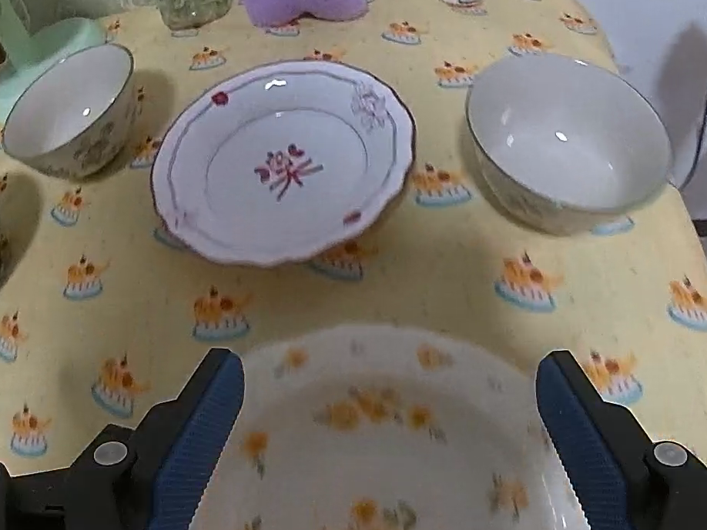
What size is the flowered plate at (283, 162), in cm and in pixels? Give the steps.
Physical size ≈ 17.4 cm
Edge pixels: (162, 219), (403, 105)
Size in the image = √((403 − 162)² + (219 − 105)²) = 267 px
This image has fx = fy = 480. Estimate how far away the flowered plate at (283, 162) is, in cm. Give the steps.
Distance = focal length × physical size ÷ size in the image = 480 × 17.4 ÷ 267 = 31.3 cm
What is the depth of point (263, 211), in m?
0.305
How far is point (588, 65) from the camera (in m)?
0.282
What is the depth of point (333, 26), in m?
0.423
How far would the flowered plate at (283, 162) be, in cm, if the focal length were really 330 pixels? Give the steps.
Distance = focal length × physical size ÷ size in the image = 330 × 17.4 ÷ 267 = 21.5 cm
